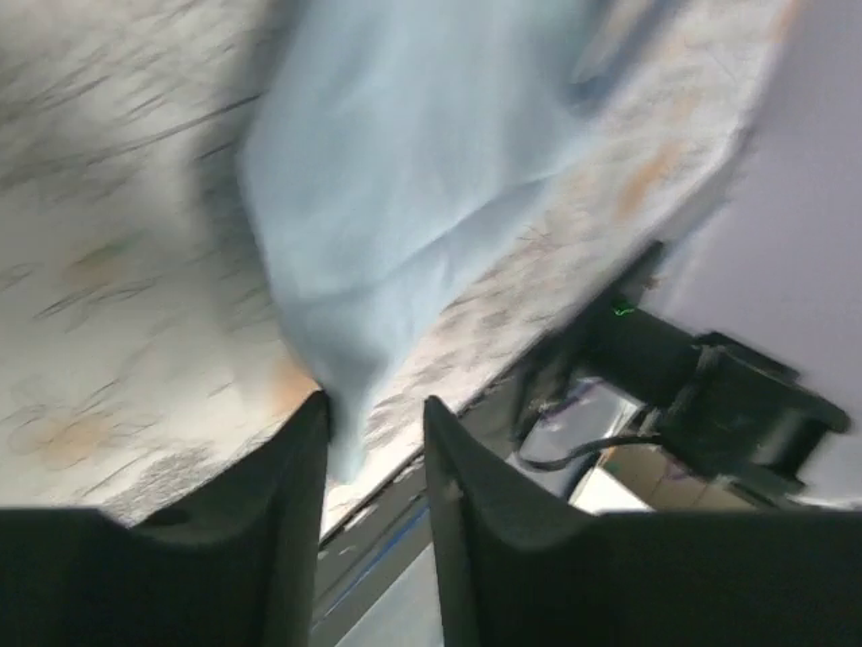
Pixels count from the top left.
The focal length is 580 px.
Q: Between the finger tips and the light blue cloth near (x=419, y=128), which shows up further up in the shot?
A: The light blue cloth near (x=419, y=128)
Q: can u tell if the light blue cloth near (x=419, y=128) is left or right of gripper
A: Right
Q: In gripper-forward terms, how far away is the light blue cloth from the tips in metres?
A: 0.063 m
